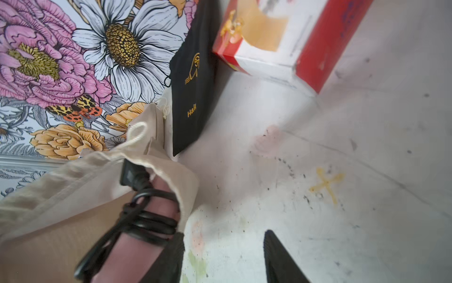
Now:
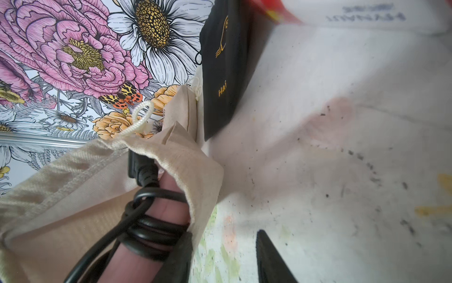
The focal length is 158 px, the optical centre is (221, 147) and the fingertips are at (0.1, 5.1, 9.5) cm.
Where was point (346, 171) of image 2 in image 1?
[278, 171]
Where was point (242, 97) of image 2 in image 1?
[209, 119]
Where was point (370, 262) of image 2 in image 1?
[291, 226]
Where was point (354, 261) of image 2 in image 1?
[284, 228]
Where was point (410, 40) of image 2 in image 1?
[302, 97]
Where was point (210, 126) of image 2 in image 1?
[178, 142]
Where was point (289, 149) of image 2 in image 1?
[244, 159]
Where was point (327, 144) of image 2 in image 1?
[267, 155]
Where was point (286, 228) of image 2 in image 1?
[243, 218]
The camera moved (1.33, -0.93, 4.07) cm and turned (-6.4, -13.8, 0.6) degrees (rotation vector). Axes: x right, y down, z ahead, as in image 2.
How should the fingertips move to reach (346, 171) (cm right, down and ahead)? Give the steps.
Match in image 1: (278, 171)
Lens distortion: small
Corrected for the turn = (278, 171) rotated by (6.4, 13.8, -0.6) degrees = (325, 154)
Shift in x = 325 - 346 = -21 px
Pixels from centre = 325 - 221 = 104 px
Depth = (focal length * move right - pixels from centre * move ahead) / shift = (158 * 1.33 - 104 * 4.07) / (-21) = (210.14 - 423.28) / (-21) = -213.14 / (-21) = 10.1 cm
Right of the camera = (x - centre x) * depth / focal length = (346 - 221) * 10.1 / 158 = 8.0 cm
Down from the camera = (y - centre y) * depth / focal length = (171 - 147) * 10.1 / 158 = 1.5 cm
Offset = (right, down, depth) - fingertips = (8.0, 1.5, 10.1) - (0.1, 5.1, 9.5) = (7.9, -3.6, 0.6) cm
If I closed now, would that point be between the fingertips? no
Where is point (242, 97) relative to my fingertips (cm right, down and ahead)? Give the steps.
Match in image 1: (209, 119)
Lens distortion: small
Corrected for the turn = (209, 119) rotated by (6.4, 13.8, -0.6) degrees = (247, 100)
Shift in x = 247 - 242 = 5 px, too small to triangulate
Depth: about 21.8 cm
Right of the camera: about 2.8 cm
Down from the camera: about -6.5 cm
Offset = (right, down, depth) - fingertips = (2.8, -6.5, 21.8) - (0.1, 5.1, 9.5) = (2.7, -11.6, 12.3) cm
If I closed now, would that point be between the fingertips? no
